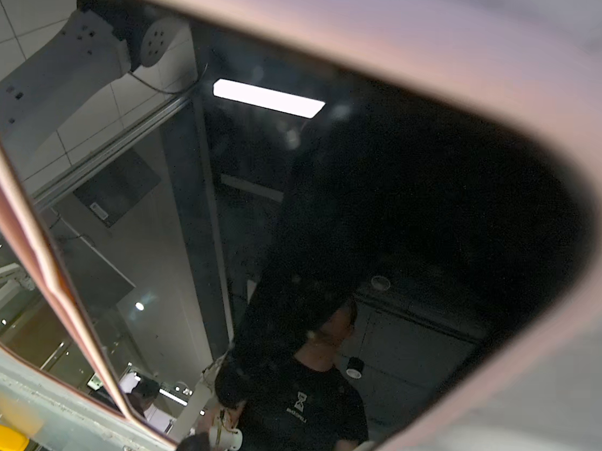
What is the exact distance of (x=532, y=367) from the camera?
0.181 feet

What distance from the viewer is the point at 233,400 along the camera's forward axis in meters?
0.09

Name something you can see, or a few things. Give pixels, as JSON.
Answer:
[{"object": "pink-cased phone", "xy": [284, 177]}]

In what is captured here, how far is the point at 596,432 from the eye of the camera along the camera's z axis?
0.06 meters

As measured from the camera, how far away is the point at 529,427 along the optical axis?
64mm

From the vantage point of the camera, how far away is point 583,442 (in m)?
0.06

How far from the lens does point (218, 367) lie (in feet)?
0.30
